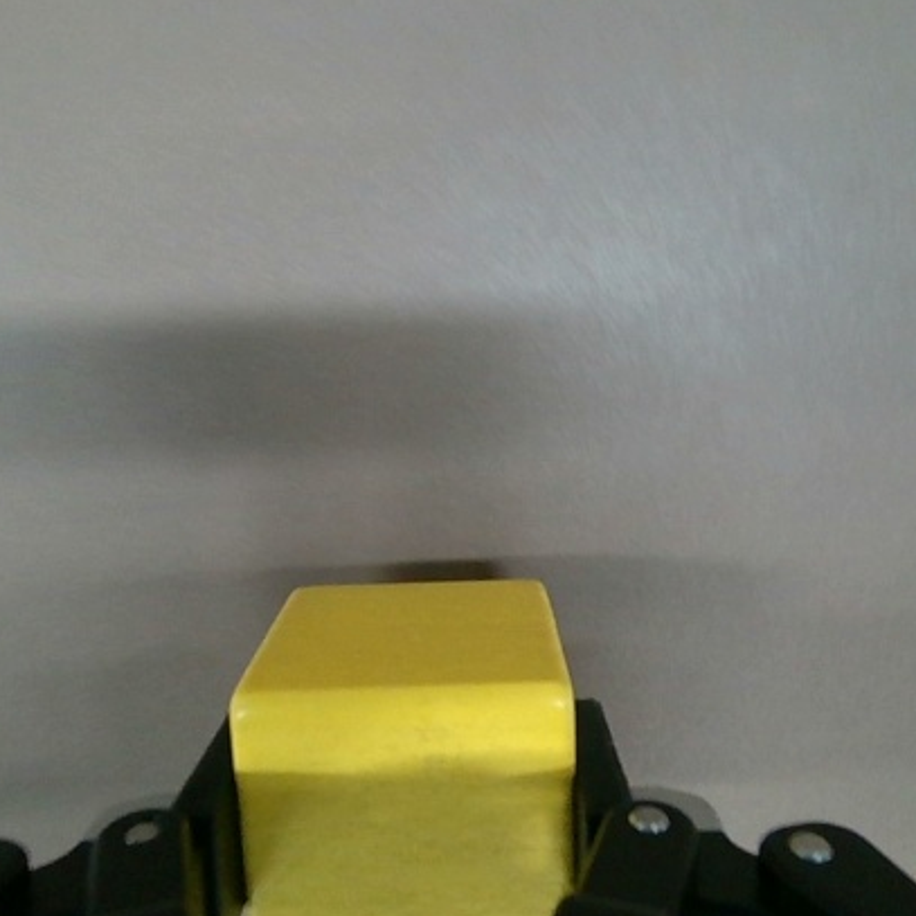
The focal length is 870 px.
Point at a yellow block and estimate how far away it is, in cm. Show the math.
Pixel: (401, 716)
Endpoints: (237, 771), (572, 771)
Size in pixels = 572 - 237 = 335 px
Physical size ≈ 4.9 cm
Distance = focal length × physical size / size in pixels = 870 × 4.9 / 335 = 12.7 cm
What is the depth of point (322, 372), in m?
0.188
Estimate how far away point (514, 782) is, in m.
0.126
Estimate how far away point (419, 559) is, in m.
0.193
